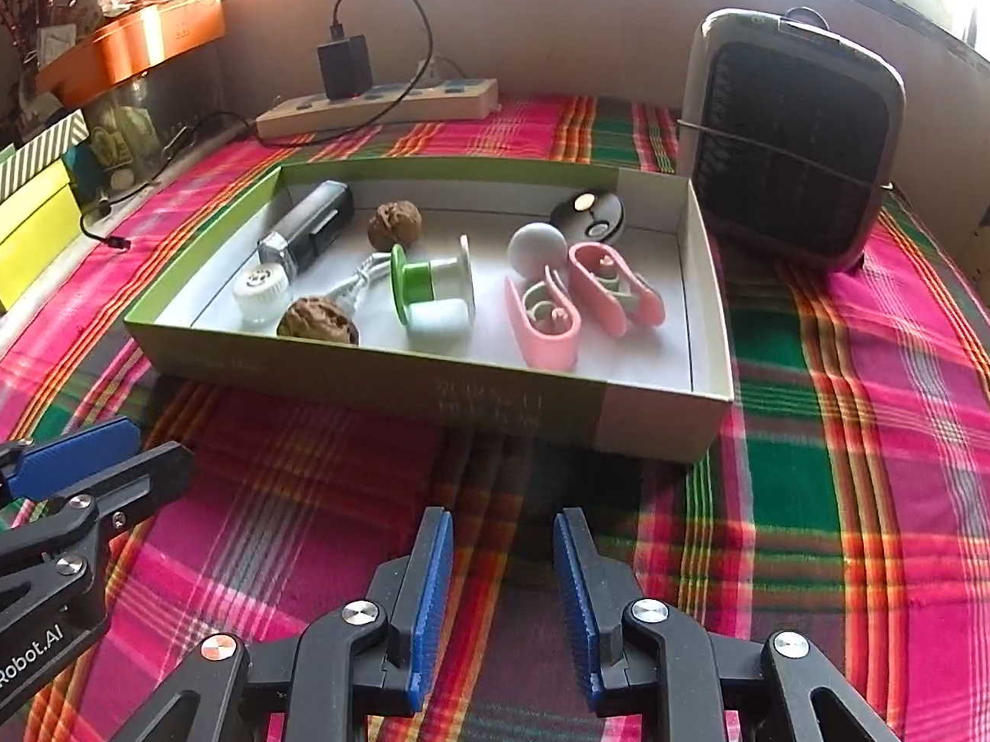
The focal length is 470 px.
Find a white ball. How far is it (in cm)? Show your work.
Location: (538, 246)
Edge pixels: (511, 264), (562, 234)
Span in the image = sqrt((562 - 511)**2 + (264 - 234)**2) = 59 px
True span ~ 2.6 cm
Distance from the camera = focal length * true span / span in the image = 470 * 2.6 / 59 = 20.7 cm
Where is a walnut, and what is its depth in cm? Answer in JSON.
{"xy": [396, 222], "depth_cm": 20.9}
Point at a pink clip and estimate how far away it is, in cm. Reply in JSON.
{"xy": [619, 298], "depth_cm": 18.0}
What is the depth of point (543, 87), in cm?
43.5
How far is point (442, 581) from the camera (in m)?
0.096
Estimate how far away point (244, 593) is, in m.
0.125
